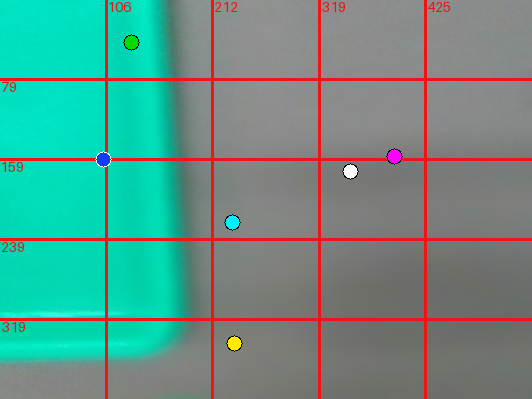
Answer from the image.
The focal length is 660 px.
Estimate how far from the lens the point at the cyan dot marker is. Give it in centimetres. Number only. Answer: 47.9
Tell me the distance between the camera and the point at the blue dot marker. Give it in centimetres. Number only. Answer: 46.0
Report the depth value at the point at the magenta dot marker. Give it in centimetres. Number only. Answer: 47.1
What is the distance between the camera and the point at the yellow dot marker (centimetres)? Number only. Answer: 50.6
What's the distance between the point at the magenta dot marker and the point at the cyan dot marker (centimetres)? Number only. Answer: 12.2
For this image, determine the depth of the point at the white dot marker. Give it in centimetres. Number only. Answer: 47.3
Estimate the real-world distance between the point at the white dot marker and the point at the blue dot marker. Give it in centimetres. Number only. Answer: 17.2
